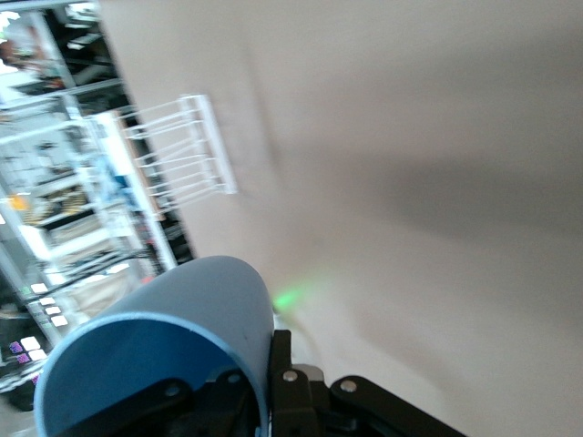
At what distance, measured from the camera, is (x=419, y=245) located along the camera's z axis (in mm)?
407

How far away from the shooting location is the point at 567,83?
22.8cm

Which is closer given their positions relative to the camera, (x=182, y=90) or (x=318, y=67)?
(x=318, y=67)

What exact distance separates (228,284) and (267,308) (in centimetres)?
2.5

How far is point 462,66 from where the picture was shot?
0.916 feet

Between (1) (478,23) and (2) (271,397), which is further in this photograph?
(1) (478,23)

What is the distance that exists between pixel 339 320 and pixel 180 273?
562mm

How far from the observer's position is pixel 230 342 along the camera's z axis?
0.112m

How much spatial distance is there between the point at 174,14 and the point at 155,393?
782 mm

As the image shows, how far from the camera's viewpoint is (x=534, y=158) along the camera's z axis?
10.36 inches

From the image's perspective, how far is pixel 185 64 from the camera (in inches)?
30.35

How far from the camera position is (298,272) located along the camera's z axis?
2.410ft

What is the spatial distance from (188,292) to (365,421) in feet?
0.240

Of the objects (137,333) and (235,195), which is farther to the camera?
(235,195)

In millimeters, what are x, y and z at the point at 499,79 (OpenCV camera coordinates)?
(153, -105, 260)

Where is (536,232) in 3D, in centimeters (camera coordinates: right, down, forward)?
(19.8, 1.0, 28.6)

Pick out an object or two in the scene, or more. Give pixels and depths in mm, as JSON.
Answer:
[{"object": "cup", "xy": [168, 340], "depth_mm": 183}]

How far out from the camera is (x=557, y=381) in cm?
32.8
